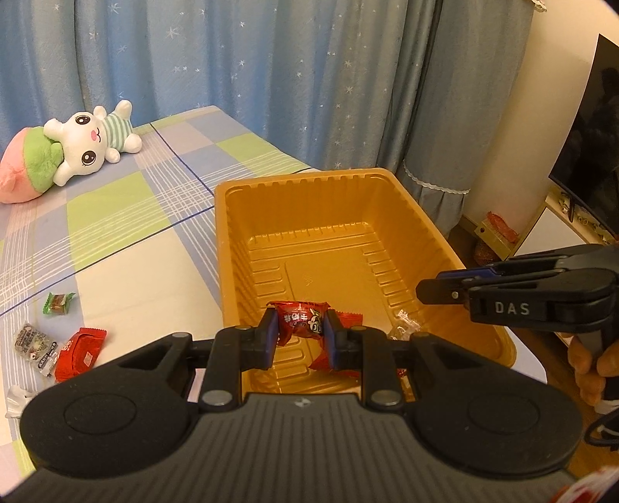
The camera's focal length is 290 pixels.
The green candy @ x=58, y=304 and the gold plastic tray @ x=302, y=179 are 32 cm apart.
The white plush rabbit @ x=89, y=142 and the red snack packet @ x=298, y=325 are 50 cm apart.
The surface at x=278, y=316 and the surface at x=440, y=294 are 12 cm apart.
